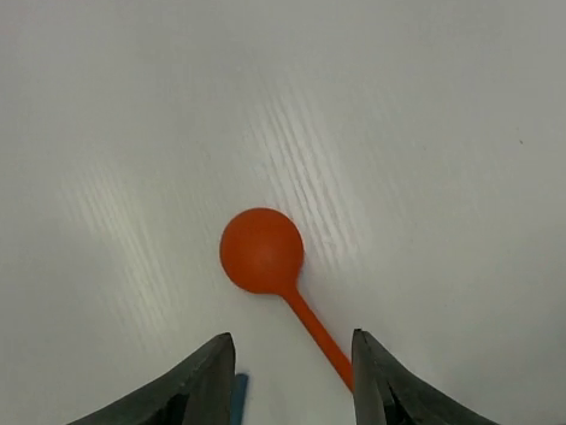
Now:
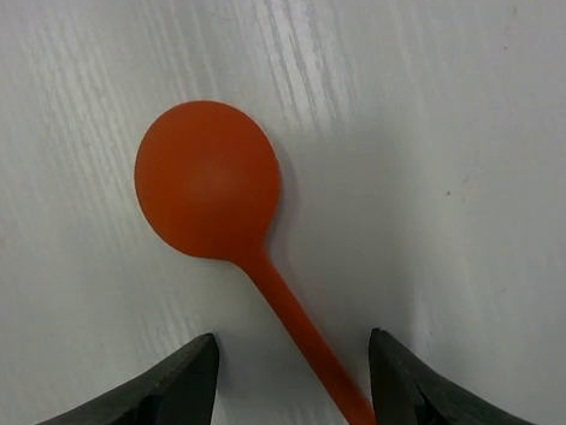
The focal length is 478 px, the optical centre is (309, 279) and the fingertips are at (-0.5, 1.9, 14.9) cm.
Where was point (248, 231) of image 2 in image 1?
[288, 275]
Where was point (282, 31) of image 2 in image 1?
[299, 169]
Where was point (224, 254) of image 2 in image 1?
[274, 290]
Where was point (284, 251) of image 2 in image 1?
[308, 288]
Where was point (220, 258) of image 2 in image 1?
[272, 292]
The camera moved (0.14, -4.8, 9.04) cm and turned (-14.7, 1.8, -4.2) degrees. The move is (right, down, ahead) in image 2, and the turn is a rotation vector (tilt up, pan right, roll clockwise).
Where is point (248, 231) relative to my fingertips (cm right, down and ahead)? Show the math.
Same point in image 1: (288, 275)
Lens distortion: small
With the camera's turn undone = (288, 275) rotated by (14.7, -1.8, 4.2) degrees = (277, 147)
Shift in y = 147 - 231 = -84 px
Pixels from centre = 147 - 279 = -132 px
Depth = (focal length · move down - pixels from centre · move ahead) / shift = (478 · (-4.8) - (-132) · 9.04) / (-84) = (-2294.4 - (-1193.28)) / (-84) = -1101.12 / (-84) = 13.1 cm
Right of the camera = (x - centre x) · depth / focal length = (248 - 309) · 13.1 / 478 = -1.7 cm
Down from the camera = (y - centre y) · depth / focal length = (231 - 279) · 13.1 / 478 = -1.3 cm
Offset = (right, down, depth) - fingertips = (-1.7, -1.3, 13.1) - (-0.5, 1.9, 14.9) = (-1.2, -3.2, -1.8) cm
Between the fingers? no
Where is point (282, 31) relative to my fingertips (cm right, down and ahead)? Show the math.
Same point in image 1: (299, 169)
Lens distortion: small
With the camera's turn undone = (299, 169) rotated by (14.7, -1.8, 4.2) degrees = (296, 27)
Shift in x = 296 - 282 = 14 px
Pixels from centre = 296 - 309 = -13 px
Depth = (focal length · move right - pixels from centre · move ahead) / shift = (478 · 0.14 - (-13) · 9.04) / 14 = (66.92 - (-117.52)) / 14 = 184.44 / 14 = 13.2 cm
Right of the camera = (x - centre x) · depth / focal length = (282 - 309) · 13.2 / 478 = -0.7 cm
Down from the camera = (y - centre y) · depth / focal length = (31 - 279) · 13.2 / 478 = -6.8 cm
Offset = (right, down, depth) - fingertips = (-0.7, -6.8, 13.2) - (-0.5, 1.9, 14.9) = (-0.2, -8.7, -1.7) cm
Between the fingers? no
